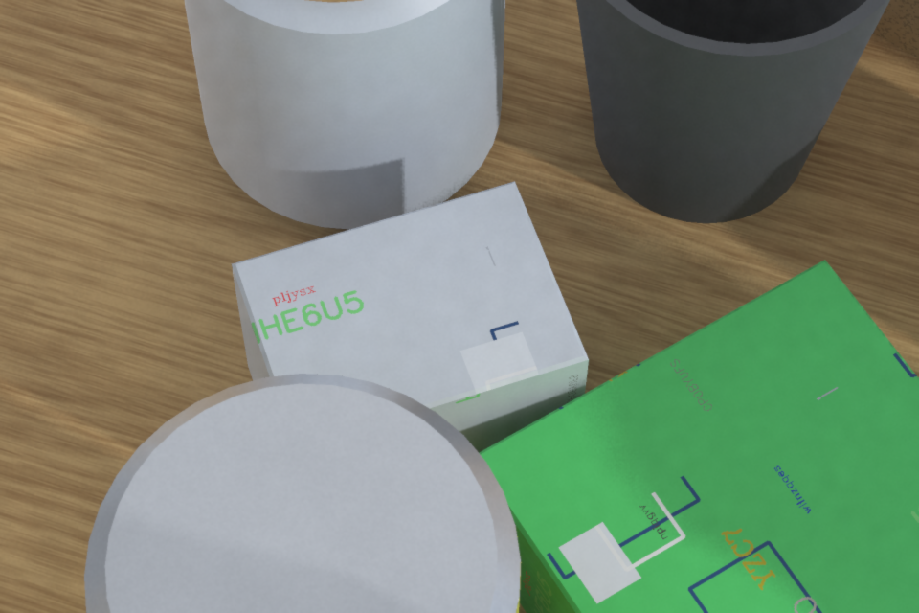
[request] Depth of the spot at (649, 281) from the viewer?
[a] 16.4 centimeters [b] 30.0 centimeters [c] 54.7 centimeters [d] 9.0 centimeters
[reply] c
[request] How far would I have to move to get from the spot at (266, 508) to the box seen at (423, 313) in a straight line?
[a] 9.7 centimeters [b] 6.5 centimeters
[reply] a
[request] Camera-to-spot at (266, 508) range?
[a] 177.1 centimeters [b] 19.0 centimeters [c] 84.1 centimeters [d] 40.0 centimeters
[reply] d
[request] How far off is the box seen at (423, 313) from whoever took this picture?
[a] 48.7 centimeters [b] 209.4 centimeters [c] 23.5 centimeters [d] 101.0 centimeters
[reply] a
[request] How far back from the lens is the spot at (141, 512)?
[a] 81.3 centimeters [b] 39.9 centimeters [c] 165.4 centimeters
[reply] b
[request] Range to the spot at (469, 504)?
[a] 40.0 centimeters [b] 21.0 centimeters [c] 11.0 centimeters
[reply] a
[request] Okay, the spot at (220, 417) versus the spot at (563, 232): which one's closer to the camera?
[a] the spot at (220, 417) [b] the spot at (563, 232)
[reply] a
